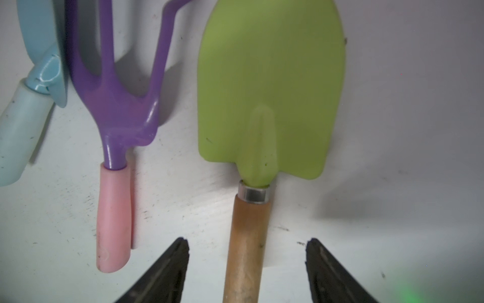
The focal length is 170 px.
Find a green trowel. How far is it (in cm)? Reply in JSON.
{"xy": [271, 59], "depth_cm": 8.4}
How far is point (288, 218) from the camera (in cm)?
11.7
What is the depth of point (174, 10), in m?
0.079
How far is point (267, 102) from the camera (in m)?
0.091
